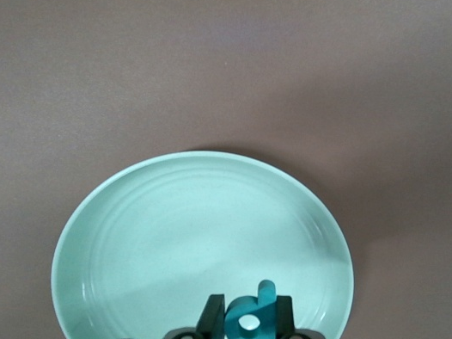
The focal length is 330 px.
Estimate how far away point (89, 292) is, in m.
0.228
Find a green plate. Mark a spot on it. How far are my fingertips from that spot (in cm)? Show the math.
Where the fingertips would meet: at (251, 316), depth ≈ 16.4 cm
Green plate: at (184, 227), depth ≈ 22.8 cm
Forward = object depth - fingertip depth = 22.8 - 16.4 = 6.4 cm
Right of the fingertips ≈ -5.0 cm
Down from the fingertips ≈ -3.7 cm
Distance = √(forward² + right² + down²) = √(6.4² + (-5.0)² + (-3.7)²) = 8.9 cm
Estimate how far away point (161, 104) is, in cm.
21.0
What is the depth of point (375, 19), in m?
0.205
